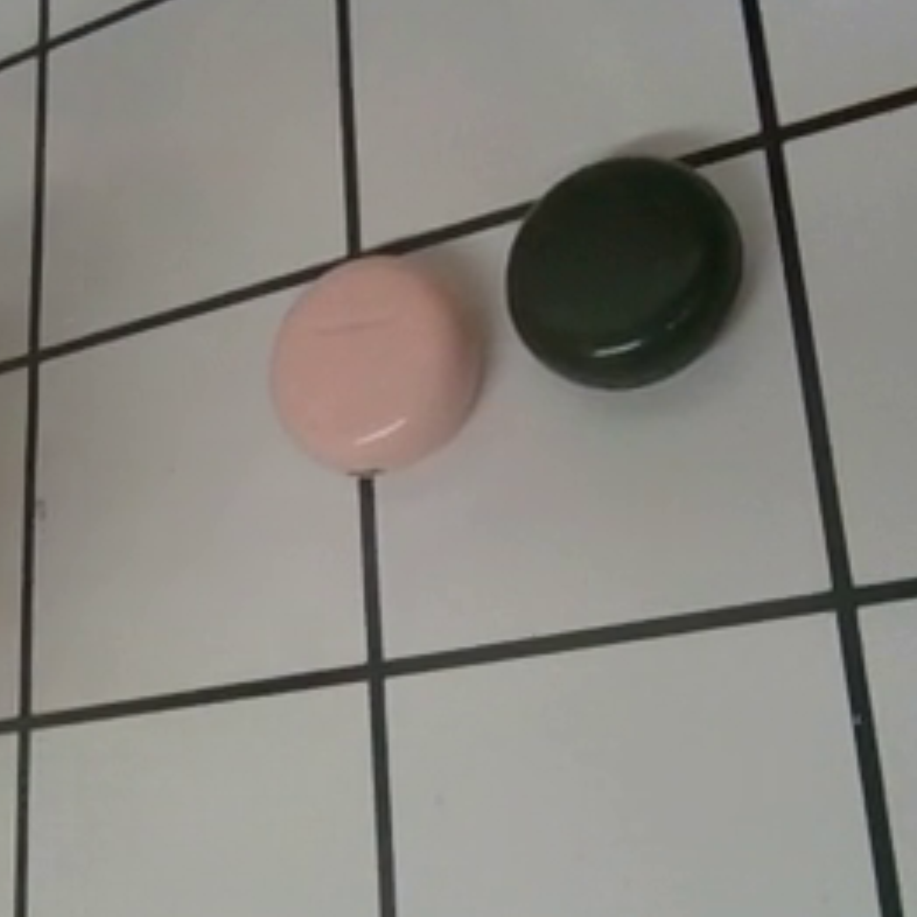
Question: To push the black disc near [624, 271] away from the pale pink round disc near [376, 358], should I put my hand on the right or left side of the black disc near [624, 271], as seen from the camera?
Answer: left

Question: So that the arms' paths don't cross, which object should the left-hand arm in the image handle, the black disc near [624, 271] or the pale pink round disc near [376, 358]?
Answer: the pale pink round disc

